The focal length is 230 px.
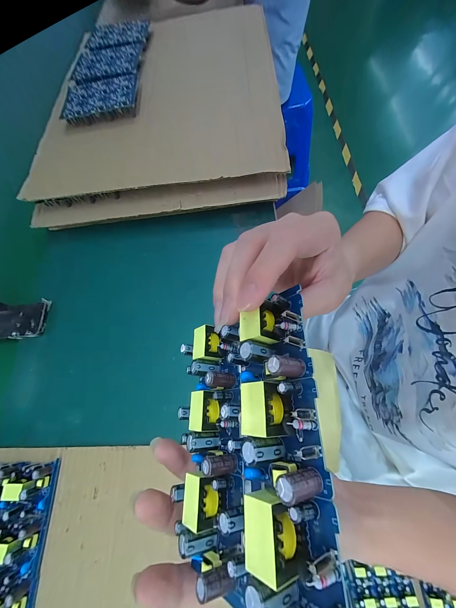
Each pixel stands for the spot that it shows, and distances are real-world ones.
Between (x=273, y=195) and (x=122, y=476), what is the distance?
1.293 ft

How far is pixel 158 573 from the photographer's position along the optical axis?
0.111m

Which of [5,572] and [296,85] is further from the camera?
[296,85]

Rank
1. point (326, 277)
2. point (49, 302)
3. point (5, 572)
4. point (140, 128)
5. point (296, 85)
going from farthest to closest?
point (296, 85) > point (140, 128) > point (49, 302) > point (5, 572) > point (326, 277)

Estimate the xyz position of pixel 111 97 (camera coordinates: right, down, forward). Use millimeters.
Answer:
(-202, -357, 396)

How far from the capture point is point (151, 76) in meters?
0.502

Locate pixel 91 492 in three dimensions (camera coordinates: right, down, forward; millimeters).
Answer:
(-146, 202, 246)

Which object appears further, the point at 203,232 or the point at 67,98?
the point at 67,98

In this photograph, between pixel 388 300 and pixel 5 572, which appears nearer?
pixel 5 572

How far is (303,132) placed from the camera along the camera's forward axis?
36.58 inches

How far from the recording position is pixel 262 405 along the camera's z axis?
9.8 cm

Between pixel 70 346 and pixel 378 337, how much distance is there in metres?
0.443

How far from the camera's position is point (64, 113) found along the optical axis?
391mm

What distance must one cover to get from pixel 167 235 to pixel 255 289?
291 mm

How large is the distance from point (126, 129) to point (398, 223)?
0.443 metres

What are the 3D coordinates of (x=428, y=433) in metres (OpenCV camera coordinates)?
(0.197, 0.127, 0.225)

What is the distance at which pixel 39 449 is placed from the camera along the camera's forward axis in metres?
0.267

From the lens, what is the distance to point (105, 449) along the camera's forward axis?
25.9 cm

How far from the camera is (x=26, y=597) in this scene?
215 millimetres

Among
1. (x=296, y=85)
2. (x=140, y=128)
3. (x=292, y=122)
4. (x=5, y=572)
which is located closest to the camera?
(x=5, y=572)

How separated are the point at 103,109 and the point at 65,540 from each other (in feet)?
1.940

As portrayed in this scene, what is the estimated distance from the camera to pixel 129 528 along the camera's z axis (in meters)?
0.231

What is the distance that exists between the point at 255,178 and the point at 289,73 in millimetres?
787
